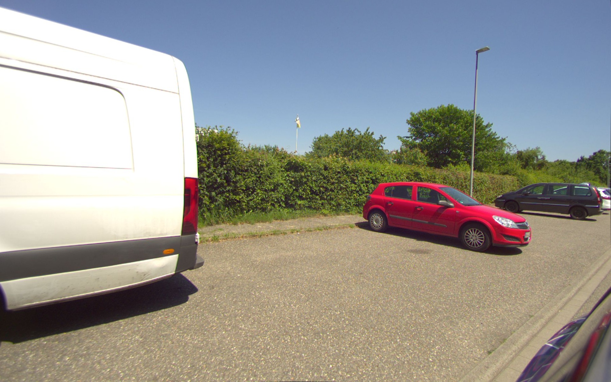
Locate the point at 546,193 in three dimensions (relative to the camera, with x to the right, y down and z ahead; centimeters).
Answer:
(1277, 32, 1647)

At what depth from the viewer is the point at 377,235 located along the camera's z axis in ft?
27.6

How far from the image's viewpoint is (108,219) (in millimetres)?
2792

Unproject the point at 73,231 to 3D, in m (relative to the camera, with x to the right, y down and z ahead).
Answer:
(-1.90, 0.35, 2.63)

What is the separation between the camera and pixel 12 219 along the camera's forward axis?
239cm

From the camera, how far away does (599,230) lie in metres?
11.7

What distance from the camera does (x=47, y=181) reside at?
2513 mm

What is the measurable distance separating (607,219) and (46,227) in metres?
21.7

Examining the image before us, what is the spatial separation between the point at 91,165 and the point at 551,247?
9651mm

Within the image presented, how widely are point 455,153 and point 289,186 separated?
2802 cm

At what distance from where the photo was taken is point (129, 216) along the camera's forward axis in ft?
9.51

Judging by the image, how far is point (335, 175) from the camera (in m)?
11.3

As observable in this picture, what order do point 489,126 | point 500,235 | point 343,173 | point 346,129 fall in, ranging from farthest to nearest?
point 489,126, point 346,129, point 343,173, point 500,235

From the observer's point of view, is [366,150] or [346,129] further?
[346,129]

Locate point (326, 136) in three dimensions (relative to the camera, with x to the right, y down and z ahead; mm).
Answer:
(4111, -7903, 50628)

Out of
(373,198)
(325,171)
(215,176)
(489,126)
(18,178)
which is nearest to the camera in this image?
(18,178)

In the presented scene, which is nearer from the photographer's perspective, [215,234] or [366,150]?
[215,234]

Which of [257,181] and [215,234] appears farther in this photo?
[257,181]

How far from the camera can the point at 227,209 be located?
8.43 meters

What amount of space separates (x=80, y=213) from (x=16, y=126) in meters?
0.77

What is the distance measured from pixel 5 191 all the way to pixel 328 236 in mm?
6324

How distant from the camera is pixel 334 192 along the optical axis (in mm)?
11430

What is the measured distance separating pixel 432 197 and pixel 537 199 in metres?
12.6
